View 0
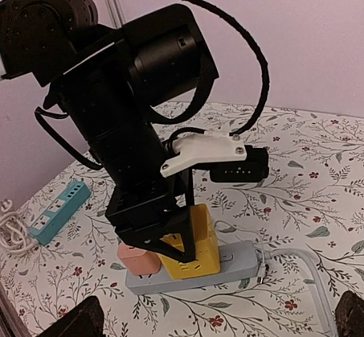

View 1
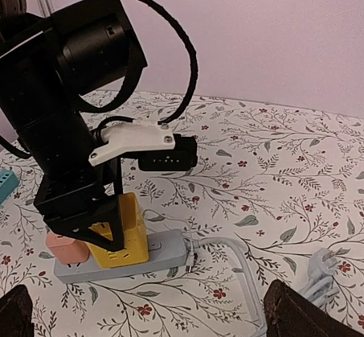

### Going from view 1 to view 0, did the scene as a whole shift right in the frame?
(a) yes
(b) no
(a)

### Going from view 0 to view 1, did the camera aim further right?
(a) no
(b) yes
(b)

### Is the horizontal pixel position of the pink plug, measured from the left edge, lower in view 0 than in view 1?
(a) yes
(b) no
(b)

